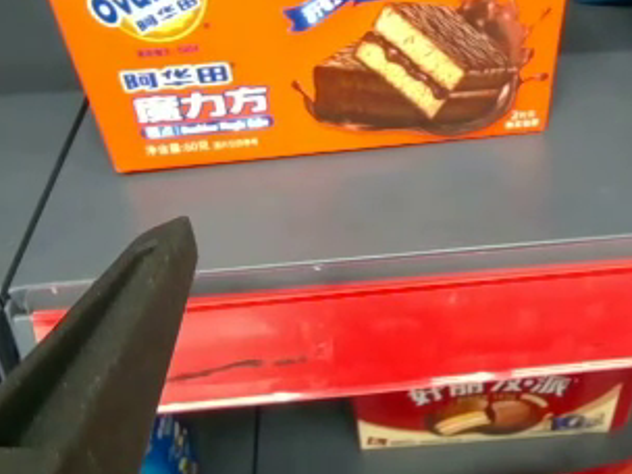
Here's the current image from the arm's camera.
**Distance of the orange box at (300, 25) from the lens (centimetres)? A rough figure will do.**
29 cm

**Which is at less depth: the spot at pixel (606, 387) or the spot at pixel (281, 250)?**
the spot at pixel (281, 250)

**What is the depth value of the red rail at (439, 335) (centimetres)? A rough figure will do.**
26 cm

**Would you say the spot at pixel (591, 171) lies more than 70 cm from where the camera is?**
nope

